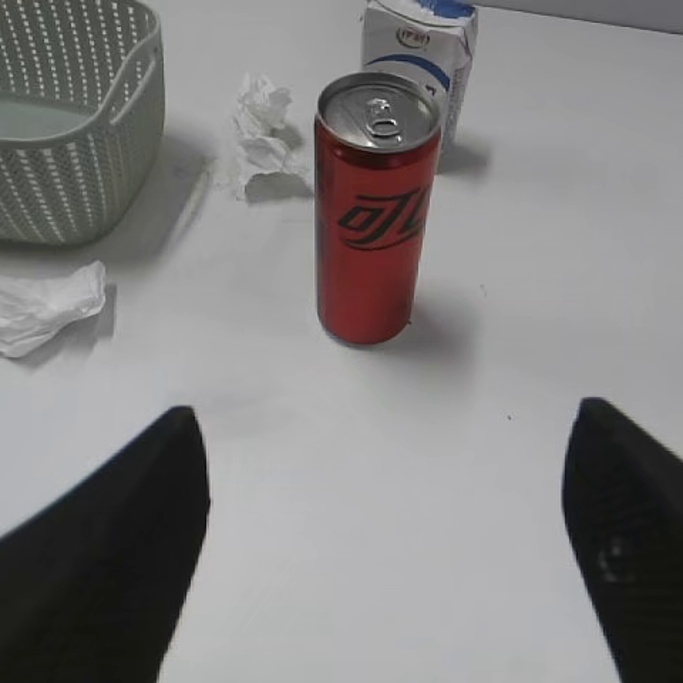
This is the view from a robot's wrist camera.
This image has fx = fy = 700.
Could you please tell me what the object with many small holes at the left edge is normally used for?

It is a basket, normally used for holding or storing small items.

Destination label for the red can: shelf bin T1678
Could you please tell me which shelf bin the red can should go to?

The red can should go to shelf bin T1678.

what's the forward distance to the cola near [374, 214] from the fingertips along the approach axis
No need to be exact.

8 inches forward.

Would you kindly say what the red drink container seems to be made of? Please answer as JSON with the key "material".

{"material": "metal"}

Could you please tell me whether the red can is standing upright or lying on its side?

The red can is standing upright.

